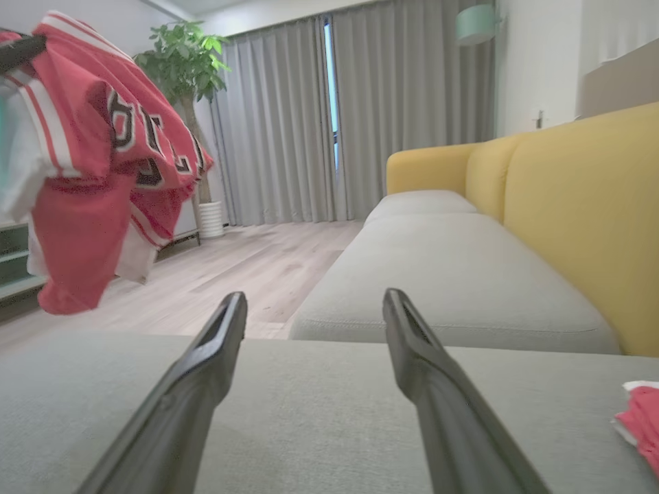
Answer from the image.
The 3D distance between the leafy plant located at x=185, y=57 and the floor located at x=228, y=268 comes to 79.8 inches.
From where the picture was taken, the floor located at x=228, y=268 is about 91.4 inches away.
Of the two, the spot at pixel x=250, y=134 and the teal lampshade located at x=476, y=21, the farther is the spot at pixel x=250, y=134.
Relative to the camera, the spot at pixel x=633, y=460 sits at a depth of 9.5 inches.
